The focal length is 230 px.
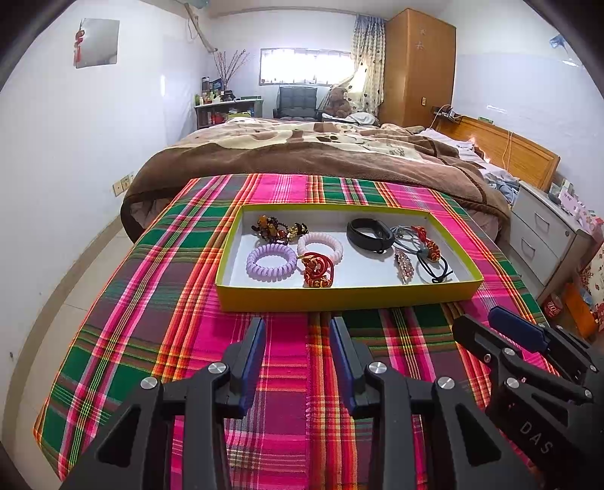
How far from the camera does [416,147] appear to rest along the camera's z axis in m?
1.14

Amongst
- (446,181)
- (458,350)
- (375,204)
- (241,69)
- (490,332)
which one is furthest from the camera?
(241,69)

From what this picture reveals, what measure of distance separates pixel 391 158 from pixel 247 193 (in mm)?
770

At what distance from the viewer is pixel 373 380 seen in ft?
0.24

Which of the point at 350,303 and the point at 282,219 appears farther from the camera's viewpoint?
the point at 282,219

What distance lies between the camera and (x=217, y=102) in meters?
2.06

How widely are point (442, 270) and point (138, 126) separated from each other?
6.670 feet

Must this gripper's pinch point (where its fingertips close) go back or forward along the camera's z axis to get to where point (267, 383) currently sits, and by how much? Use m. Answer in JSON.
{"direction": "forward", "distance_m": 0.025}

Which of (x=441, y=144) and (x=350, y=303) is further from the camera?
(x=441, y=144)

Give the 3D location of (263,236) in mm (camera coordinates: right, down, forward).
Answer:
(-44, -34, 280)

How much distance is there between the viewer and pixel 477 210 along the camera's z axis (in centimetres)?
74.5

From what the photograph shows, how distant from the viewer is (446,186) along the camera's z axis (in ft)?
2.47

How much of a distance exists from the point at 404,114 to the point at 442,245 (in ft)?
7.34

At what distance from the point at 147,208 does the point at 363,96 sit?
2.74 metres

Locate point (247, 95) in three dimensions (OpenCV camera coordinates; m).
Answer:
(-0.656, -2.119, 2.313)

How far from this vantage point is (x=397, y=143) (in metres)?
1.13

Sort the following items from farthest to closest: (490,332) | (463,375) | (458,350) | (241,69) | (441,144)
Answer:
(241,69) → (441,144) → (458,350) → (463,375) → (490,332)

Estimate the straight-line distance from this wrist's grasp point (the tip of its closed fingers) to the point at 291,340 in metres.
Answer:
0.06

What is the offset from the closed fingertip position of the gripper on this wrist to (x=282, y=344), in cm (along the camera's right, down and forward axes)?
(-1.4, 3.2, 5.2)

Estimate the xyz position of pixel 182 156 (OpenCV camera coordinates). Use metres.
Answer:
(-0.433, -0.398, 0.718)

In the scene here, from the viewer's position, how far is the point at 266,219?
279 millimetres

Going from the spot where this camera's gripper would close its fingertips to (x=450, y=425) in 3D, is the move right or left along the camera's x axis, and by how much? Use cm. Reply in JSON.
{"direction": "right", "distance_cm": 4.5}

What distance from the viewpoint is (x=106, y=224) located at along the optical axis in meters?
1.13

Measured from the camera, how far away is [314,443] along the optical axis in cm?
12.0

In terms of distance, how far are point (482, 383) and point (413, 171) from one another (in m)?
0.84

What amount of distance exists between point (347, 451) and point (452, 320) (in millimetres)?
167

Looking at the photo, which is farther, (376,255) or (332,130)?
(332,130)
